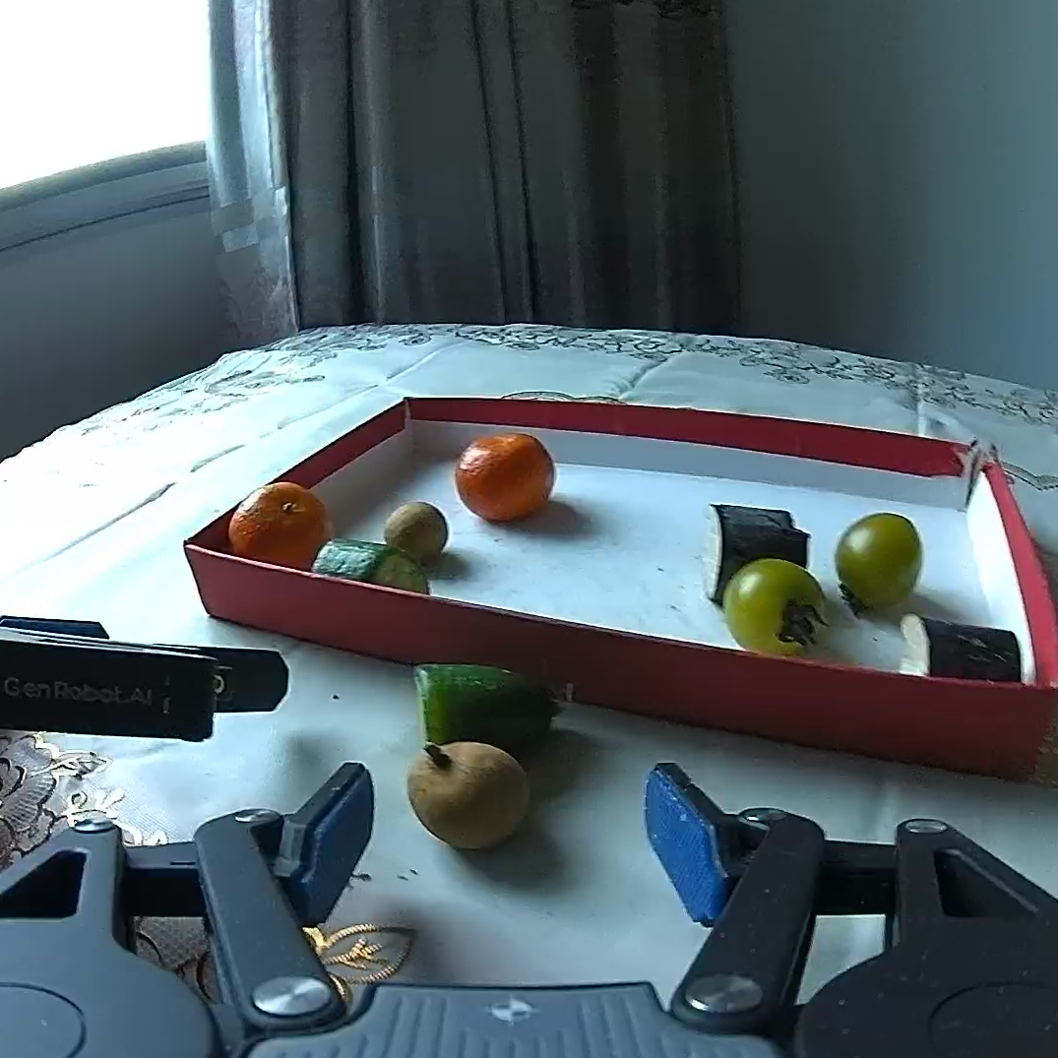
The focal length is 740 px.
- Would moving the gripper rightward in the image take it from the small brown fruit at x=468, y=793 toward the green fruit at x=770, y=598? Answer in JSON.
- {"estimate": "yes"}
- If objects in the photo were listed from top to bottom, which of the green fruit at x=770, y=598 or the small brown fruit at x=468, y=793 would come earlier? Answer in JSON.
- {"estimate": "the green fruit"}
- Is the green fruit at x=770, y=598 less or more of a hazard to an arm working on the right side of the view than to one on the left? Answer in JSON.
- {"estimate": "more"}
